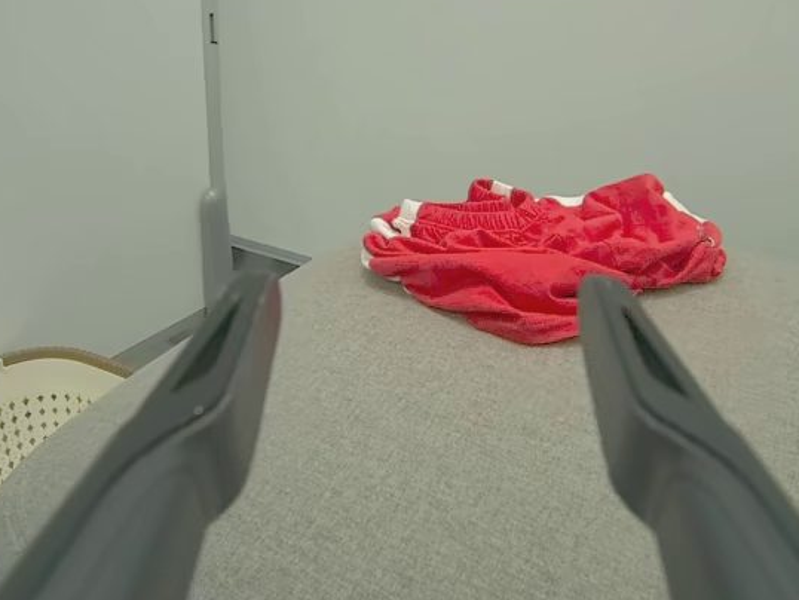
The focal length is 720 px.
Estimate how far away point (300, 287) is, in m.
0.496
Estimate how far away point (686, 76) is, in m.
0.848
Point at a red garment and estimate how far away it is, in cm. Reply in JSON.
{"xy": [489, 257], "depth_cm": 44.0}
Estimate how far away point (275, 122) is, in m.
1.144
